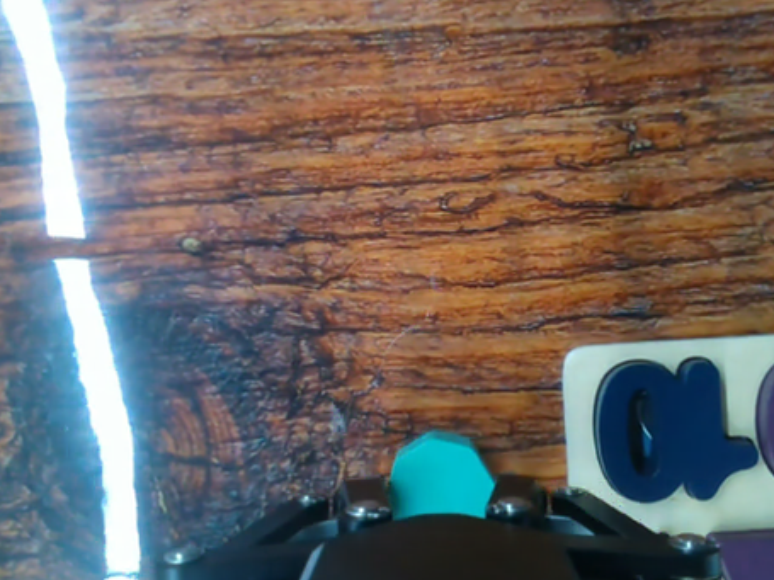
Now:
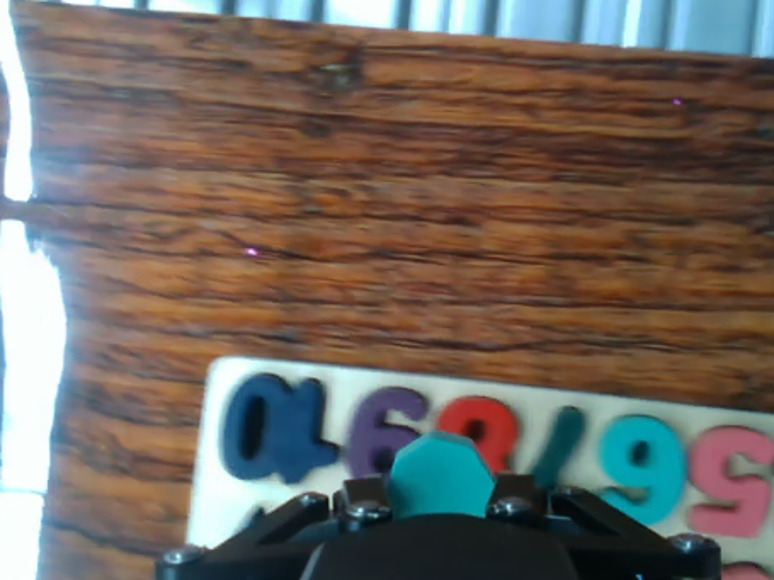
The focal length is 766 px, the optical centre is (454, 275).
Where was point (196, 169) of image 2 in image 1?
[488, 118]
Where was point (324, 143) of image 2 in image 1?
[642, 59]
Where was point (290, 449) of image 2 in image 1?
[694, 454]
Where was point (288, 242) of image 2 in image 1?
[618, 191]
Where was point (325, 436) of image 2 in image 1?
[730, 429]
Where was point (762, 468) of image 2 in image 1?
out of view
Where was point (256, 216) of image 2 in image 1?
[571, 166]
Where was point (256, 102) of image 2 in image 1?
[549, 23]
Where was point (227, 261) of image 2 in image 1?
[545, 228]
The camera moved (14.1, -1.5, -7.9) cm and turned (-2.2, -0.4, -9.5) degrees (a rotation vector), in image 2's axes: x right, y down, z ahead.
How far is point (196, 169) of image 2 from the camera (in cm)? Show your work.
In image 1: (488, 118)
Lens distortion: small
Corrected for the turn = (488, 118) rotated by (2.2, 0.4, 9.5) degrees = (522, 95)
Shift in x = 522 - 196 = 326 px
Pixels from centre = 522 - 454 = 68 px
Depth = (focal length · move right - pixels from centre · move ahead) / shift = (766 · 14.1 - 68 · (-7.9)) / 326 = (10800.6 - (-537.2)) / 326 = 11337.8 / 326 = 34.8 cm
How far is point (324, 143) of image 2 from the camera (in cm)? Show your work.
In image 1: (642, 59)
Lens distortion: small
Corrected for the turn = (642, 59) rotated by (2.2, 0.4, 9.5) degrees = (686, 62)
Shift in x = 686 - 324 = 362 px
Pixels from centre = 686 - 454 = 232 px
Depth = (focal length · move right - pixels from centre · move ahead) / shift = (766 · 14.1 - 232 · (-7.9)) / 362 = (10800.6 - (-1832.8)) / 362 = 12633.4 / 362 = 34.9 cm
